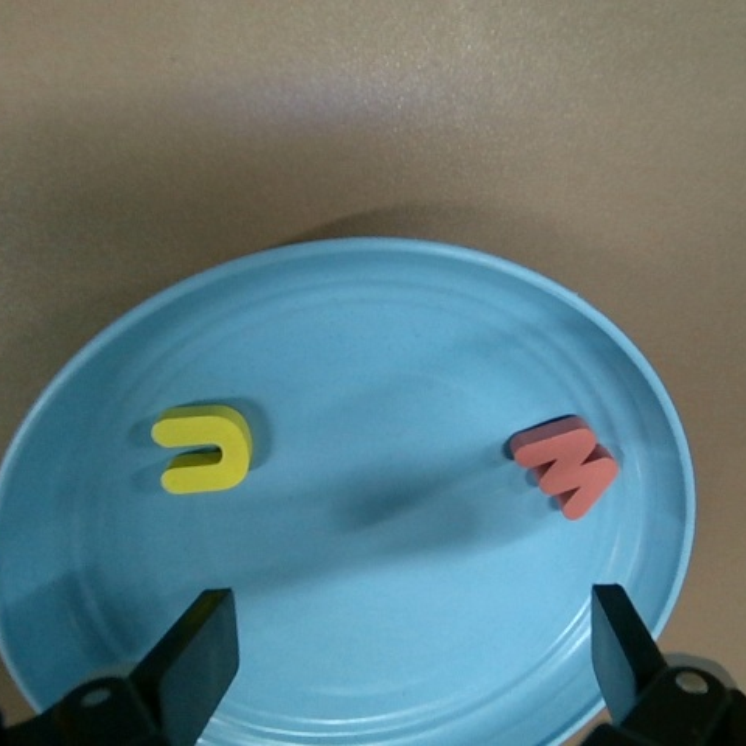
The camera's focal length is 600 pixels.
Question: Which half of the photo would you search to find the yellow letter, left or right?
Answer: left

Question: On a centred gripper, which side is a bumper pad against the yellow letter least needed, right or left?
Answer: right

